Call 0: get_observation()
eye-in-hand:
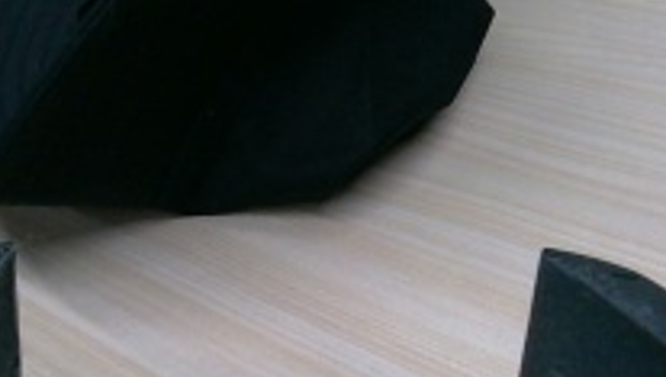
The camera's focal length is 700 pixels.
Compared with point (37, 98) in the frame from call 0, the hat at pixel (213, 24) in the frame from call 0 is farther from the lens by 3.6 cm.
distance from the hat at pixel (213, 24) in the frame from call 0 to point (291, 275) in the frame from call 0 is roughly 7.7 cm
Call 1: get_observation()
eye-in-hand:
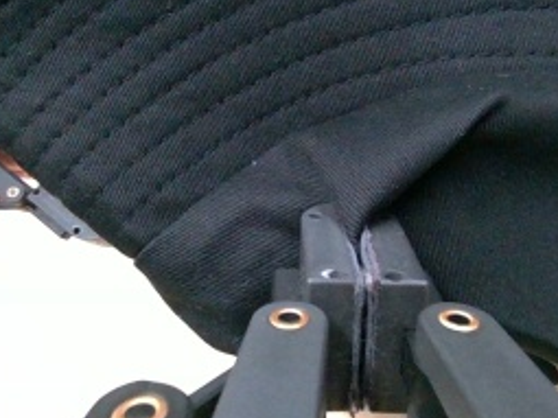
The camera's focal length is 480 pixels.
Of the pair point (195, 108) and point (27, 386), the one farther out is point (27, 386).
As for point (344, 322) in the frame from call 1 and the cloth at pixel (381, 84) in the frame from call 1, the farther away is the cloth at pixel (381, 84) in the frame from call 1.
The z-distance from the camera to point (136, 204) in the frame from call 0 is 22.5 cm.
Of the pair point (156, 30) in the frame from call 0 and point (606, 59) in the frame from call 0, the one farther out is point (606, 59) in the frame from call 0.
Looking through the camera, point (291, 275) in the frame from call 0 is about 21.0 cm away.
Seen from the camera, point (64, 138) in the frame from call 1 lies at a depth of 10.8 cm.
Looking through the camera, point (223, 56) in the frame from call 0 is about 21.2 cm away.
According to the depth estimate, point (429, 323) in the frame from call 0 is 19.8 cm from the camera.
